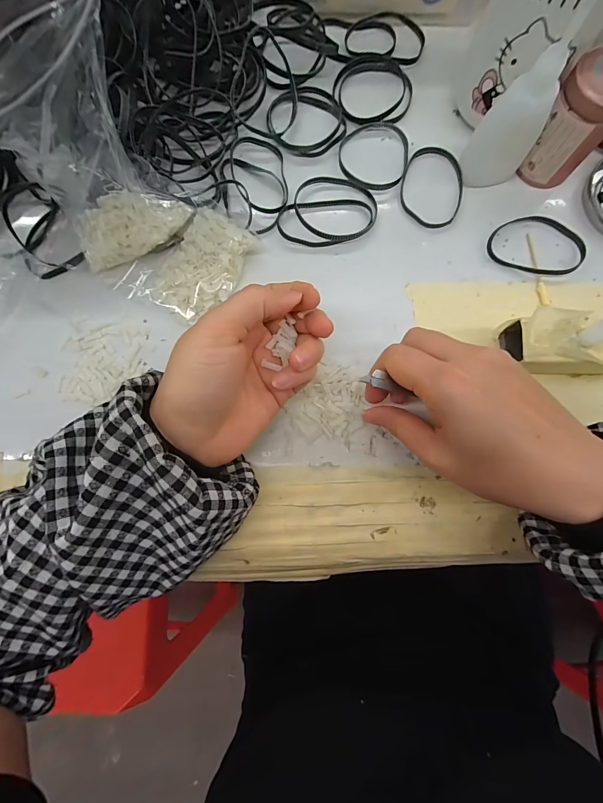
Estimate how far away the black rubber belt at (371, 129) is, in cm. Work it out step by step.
Edges: (338, 157), (408, 157)
Real size ≈ 5.6 cm
Apparent size = 408 - 338 = 70 px
Focal length ≈ 340 px
Depth = focal length × real size / apparent size = 340 × 5.6 / 70 = 27.2 cm
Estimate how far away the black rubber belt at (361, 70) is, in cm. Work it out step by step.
Edges: (332, 91), (412, 91)
Real size ≈ 6.6 cm
Apparent size = 412 - 332 = 80 px
Depth = focal length × real size / apparent size = 340 × 6.6 / 80 = 28.1 cm
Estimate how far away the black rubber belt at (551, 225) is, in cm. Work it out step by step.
Edges: (491, 233), (586, 257)
Real size ≈ 7.5 cm
Apparent size = √((586 - 491)² + (257 - 233)²) = 98 px
Depth = focal length × real size / apparent size = 340 × 7.5 / 98 = 26.0 cm
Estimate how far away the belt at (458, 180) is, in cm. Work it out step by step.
Edges: (432, 145), (432, 230)
Real size ≈ 6.6 cm
Apparent size = 230 - 145 = 85 px
Depth = focal length × real size / apparent size = 340 × 6.6 / 85 = 26.4 cm
